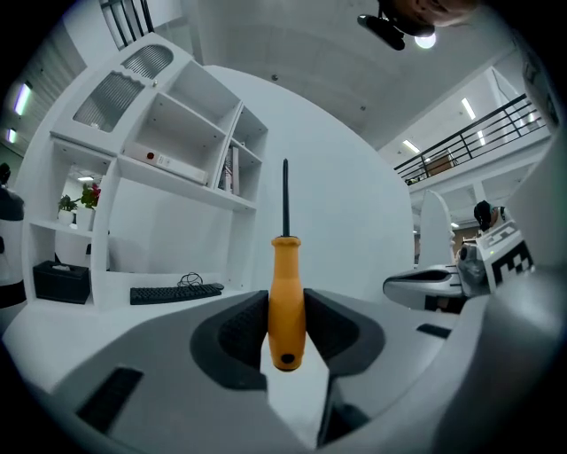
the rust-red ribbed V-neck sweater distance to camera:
No rust-red ribbed V-neck sweater in view
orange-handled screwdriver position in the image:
(285, 293)
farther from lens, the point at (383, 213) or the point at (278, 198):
The point at (383, 213)
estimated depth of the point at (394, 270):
135.9 cm
